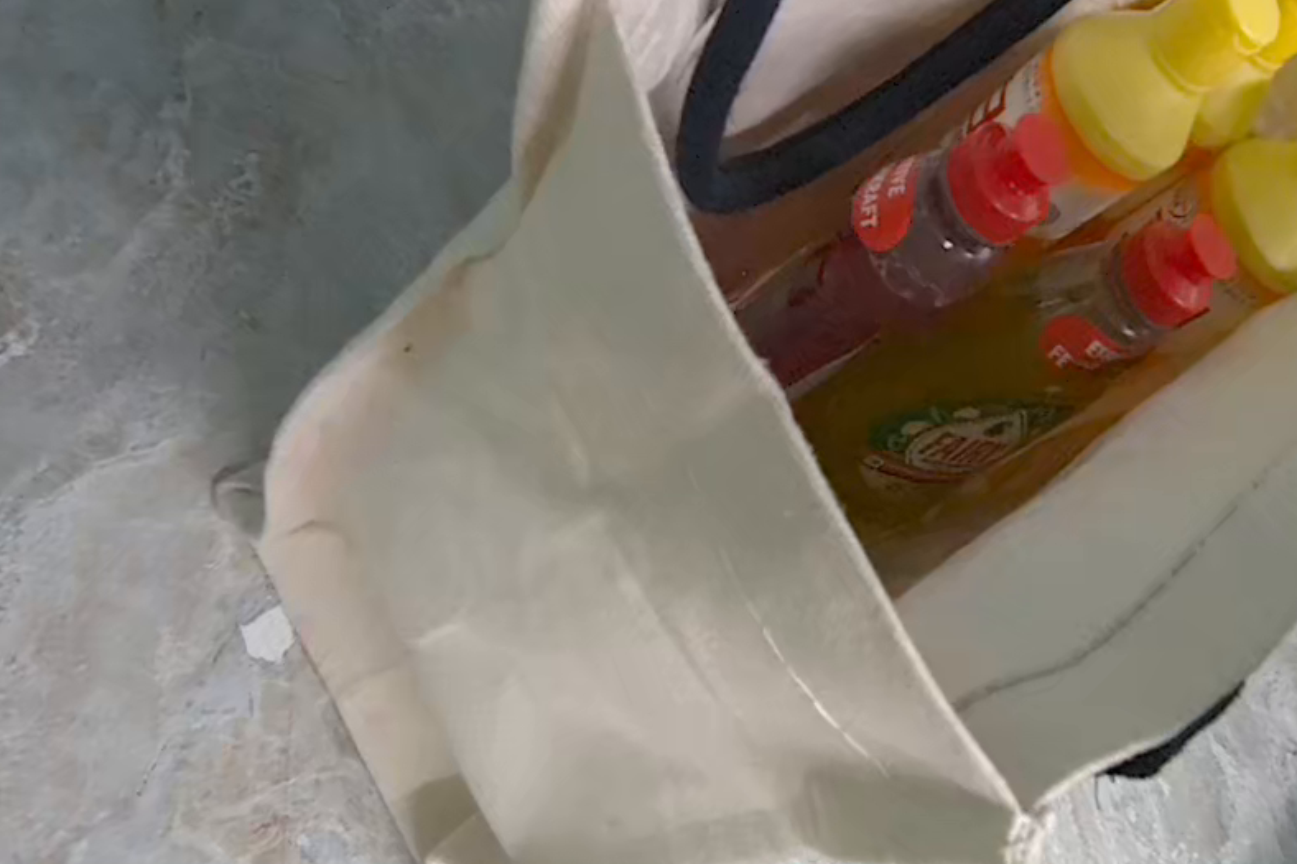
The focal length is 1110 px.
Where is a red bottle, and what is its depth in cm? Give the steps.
Position in the image: (947, 206)
Edge pixels: (869, 177), (944, 308)
Size in the image = √((944 − 869)² + (308 − 177)²) = 151 px
Real size ≈ 4.3 cm
Depth = focal length × real size / size in the image = 1110 × 4.3 / 151 = 31.6 cm
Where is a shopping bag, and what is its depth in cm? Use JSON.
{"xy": [641, 687], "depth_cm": 22.9}
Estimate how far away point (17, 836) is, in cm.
29.2
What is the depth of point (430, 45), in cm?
45.1
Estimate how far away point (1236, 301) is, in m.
0.367
